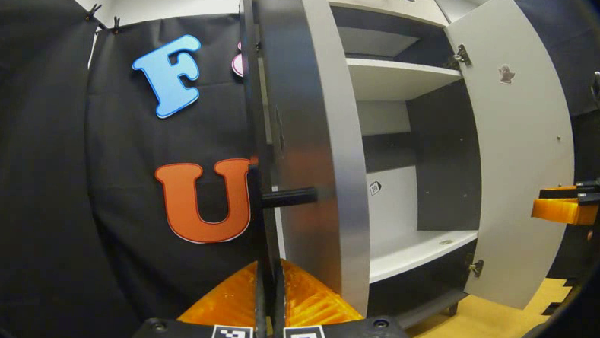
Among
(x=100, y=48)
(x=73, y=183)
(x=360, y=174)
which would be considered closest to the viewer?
(x=360, y=174)

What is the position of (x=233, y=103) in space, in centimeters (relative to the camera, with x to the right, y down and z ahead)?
(-18.7, -21.0, 65.2)

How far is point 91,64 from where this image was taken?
529 mm

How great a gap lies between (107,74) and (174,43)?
0.863 ft

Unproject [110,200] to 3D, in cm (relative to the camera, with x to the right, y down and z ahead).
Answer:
(-55.2, 11.6, 55.3)

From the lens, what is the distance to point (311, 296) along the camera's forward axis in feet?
0.34

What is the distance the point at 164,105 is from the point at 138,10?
0.55 metres

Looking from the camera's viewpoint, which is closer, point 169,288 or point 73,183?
point 73,183

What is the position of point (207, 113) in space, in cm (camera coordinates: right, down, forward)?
(-26.2, -17.9, 63.7)

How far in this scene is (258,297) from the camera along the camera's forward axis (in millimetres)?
100

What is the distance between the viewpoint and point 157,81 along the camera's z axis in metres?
0.61

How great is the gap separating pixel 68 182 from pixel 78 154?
111 mm

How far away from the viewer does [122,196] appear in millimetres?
567

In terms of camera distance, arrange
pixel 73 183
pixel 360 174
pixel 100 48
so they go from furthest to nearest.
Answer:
pixel 100 48
pixel 73 183
pixel 360 174

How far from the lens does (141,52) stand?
0.60m

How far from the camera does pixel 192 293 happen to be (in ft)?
1.96

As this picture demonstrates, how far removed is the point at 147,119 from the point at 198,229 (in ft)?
1.30

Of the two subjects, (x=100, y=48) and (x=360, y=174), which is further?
(x=100, y=48)

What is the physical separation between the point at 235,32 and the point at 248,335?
852 mm

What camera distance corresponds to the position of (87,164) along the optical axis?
0.54 meters

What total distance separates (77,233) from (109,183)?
0.21m

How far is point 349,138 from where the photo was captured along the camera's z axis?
0.388 ft
